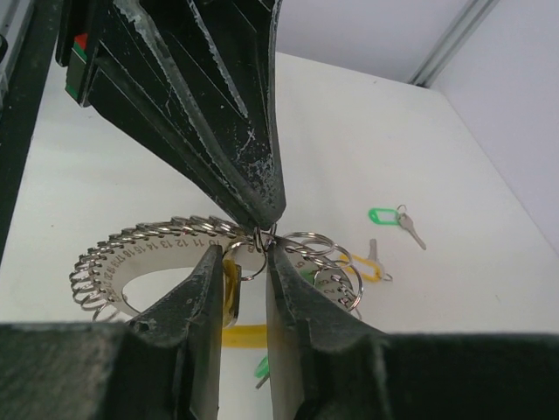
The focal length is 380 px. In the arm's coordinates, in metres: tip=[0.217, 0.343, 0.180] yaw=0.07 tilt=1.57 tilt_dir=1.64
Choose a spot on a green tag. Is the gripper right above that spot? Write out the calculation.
Green tag: pixel (384, 216)
Spot straight below the gripper: (245, 253)
Offset right in the image ≈ 0.238 m
Offset up in the image ≈ 0.209 m
Image right, in the arm's axes = (cos(yaw), sin(yaw)) = (cos(0.07), sin(0.07)) = (0.998, 0.070)
Image up, in the arm's axes = (-sin(yaw), cos(yaw)) = (-0.070, 0.998)
Move = offset right × image right + offset up × image up = 0.238 × (0.998, 0.070) + 0.209 × (-0.070, 0.998) = (0.223, 0.225) m
New position = tip + move = (0.217, 0.343) + (0.223, 0.225) = (0.440, 0.568) m
Distance to move = √(0.223² + 0.225²) = 0.317 m
Lined up (within 0.02 m)? 0.317 ≥ 0.02, so no
